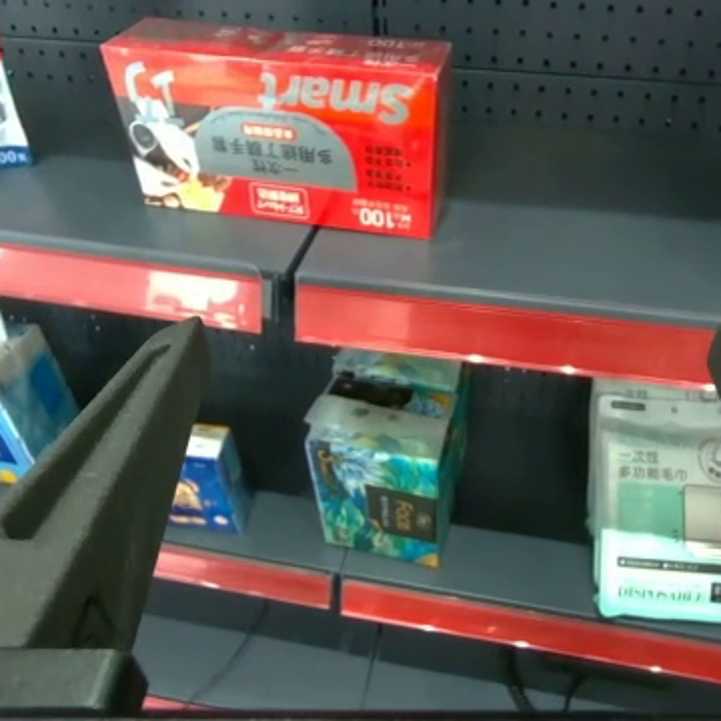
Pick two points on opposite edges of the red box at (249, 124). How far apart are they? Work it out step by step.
True span ≈ 22.9 cm
Edge pixels: (123, 114), (443, 140)
Span in the image = √((443 − 123)² + (140 − 114)²) = 321 px
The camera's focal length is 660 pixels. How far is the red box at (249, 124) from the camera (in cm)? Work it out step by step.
Depth = focal length × true span / span in the image = 660 × 22.9 / 321 = 47.1 cm
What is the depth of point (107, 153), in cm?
57.8
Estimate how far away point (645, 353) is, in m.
0.428
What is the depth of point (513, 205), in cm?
53.0
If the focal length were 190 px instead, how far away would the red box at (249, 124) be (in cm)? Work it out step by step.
Depth = focal length × true span / span in the image = 190 × 22.9 / 321 = 13.6 cm
